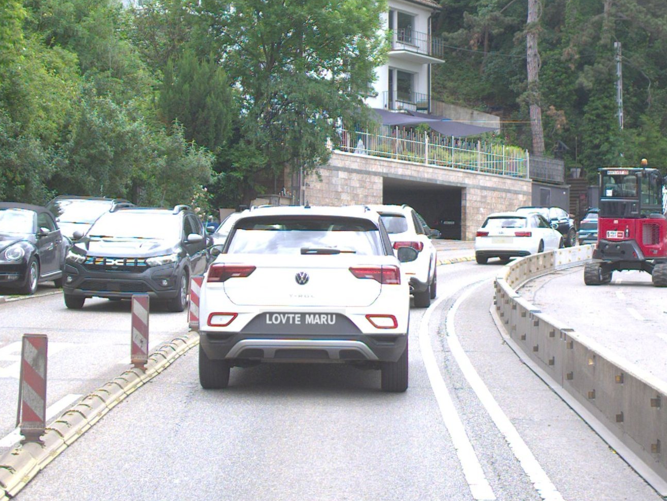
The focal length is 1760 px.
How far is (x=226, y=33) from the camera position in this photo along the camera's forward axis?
58.6m

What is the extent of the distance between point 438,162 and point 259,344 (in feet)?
215

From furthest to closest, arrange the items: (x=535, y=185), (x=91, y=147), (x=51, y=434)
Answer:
(x=535, y=185)
(x=91, y=147)
(x=51, y=434)

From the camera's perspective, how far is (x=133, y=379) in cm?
1520

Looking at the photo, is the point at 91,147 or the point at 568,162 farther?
the point at 568,162

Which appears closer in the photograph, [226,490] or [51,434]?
[226,490]

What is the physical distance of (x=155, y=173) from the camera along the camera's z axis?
4742 centimetres

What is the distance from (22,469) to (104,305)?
17.0m

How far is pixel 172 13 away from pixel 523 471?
50844 mm

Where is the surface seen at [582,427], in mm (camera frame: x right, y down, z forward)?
(1810, 1277, 12849)

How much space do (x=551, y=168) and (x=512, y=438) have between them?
6545 centimetres

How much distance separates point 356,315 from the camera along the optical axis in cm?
1381

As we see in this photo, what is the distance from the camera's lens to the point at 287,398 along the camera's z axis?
14331mm

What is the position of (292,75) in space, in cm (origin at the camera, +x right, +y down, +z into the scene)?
(-135, -580, 5896)

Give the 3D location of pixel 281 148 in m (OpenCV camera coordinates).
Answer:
(-1.70, -3.32, 57.40)

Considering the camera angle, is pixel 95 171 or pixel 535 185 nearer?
pixel 95 171

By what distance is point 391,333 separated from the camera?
45.3 feet

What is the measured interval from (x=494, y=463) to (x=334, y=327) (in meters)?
3.26

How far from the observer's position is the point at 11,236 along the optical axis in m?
28.9

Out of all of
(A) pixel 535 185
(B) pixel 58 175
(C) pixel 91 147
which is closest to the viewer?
(B) pixel 58 175

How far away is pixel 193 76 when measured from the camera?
51074 millimetres

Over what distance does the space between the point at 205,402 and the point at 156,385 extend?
1185 mm

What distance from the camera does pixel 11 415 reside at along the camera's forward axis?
12732 mm
